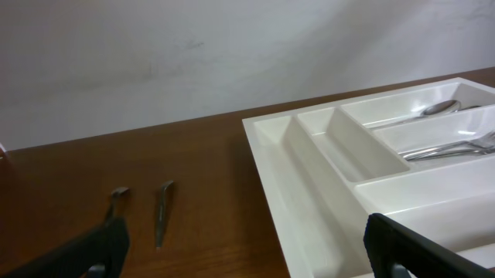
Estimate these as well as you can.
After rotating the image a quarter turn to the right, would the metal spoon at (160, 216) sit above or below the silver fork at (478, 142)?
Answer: Above
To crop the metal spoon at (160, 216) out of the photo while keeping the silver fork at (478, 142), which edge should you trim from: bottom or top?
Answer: Bottom
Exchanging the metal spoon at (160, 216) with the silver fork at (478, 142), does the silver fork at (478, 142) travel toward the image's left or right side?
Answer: Left
